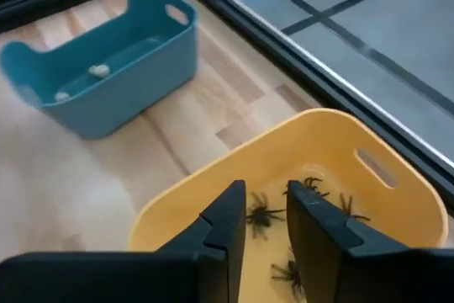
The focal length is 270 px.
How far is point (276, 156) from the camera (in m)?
0.191
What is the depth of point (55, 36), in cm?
32.6
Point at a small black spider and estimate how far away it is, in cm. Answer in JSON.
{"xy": [259, 219], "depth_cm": 19.5}
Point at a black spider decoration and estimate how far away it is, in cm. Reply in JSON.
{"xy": [289, 273], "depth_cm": 17.7}
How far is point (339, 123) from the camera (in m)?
0.178
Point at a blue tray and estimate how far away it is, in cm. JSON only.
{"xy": [143, 43], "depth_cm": 30.2}
